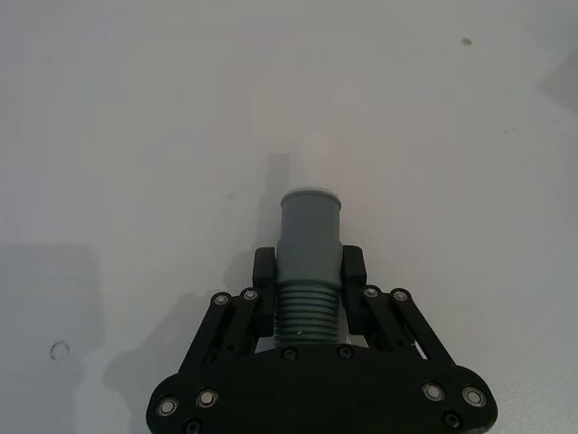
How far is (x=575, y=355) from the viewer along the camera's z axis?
0.181 meters

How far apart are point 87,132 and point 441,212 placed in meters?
0.192

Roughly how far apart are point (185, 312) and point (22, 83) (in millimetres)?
161

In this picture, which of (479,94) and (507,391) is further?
(479,94)

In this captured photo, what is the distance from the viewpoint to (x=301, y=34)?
23.9 cm

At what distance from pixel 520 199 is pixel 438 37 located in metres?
0.117

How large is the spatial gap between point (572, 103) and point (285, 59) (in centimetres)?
18.4

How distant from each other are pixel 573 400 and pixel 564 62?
0.696 ft

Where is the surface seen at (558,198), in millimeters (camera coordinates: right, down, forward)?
(151, -11, 213)

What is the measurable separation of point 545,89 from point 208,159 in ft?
0.705

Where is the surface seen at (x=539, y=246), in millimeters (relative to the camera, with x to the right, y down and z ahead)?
(131, 16, 200)

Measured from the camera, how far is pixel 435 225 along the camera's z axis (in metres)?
0.195

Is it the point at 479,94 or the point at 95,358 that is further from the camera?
the point at 479,94

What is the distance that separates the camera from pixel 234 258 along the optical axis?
193 millimetres

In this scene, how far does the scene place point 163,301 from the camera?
181 millimetres

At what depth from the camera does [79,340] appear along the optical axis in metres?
0.172

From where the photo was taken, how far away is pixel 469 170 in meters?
0.212

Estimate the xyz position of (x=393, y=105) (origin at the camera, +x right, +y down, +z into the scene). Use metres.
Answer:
(0.060, -0.064, 0.223)

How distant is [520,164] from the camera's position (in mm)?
218

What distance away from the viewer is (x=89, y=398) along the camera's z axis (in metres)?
0.164

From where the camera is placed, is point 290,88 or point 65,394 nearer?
point 65,394
